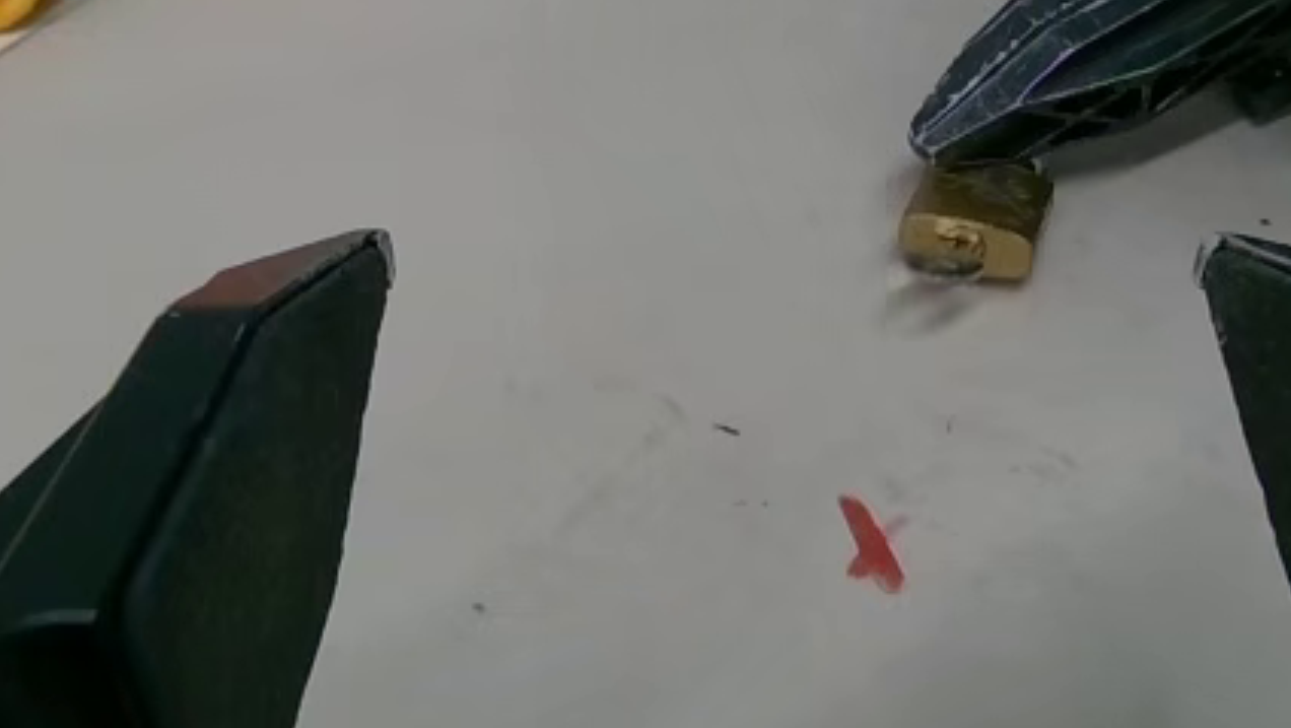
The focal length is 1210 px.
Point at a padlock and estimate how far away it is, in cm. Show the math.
Location: (975, 217)
Edge pixels: (906, 208), (1039, 227)
Apparent span = √((1039 - 906)² + (227 - 208)²) = 134 px
Real span ≈ 2.3 cm
Depth = focal length × real span / apparent span = 1210 × 2.3 / 134 = 20.8 cm
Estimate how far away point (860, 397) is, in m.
0.192
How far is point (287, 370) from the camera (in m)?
0.078
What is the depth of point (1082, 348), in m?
0.200
